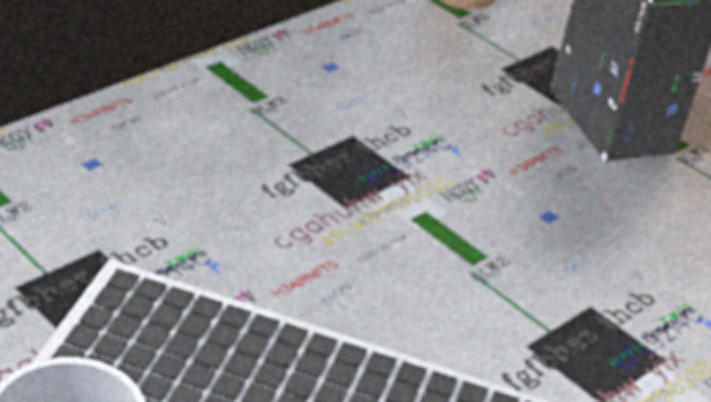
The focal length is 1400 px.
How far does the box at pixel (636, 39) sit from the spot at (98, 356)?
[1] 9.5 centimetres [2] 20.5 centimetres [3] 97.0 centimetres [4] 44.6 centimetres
4
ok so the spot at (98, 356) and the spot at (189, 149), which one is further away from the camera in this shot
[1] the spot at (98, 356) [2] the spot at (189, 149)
2
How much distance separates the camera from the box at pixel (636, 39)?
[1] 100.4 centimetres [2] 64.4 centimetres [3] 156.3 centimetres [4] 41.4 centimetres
1
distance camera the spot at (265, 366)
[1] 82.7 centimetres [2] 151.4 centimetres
1
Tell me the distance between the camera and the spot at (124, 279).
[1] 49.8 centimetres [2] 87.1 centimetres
2
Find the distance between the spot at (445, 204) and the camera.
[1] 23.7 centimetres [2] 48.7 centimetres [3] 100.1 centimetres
3
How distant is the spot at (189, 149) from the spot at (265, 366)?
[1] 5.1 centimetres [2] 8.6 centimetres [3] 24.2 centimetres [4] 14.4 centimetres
3
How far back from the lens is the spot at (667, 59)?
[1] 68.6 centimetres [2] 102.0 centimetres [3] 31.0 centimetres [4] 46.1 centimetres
2
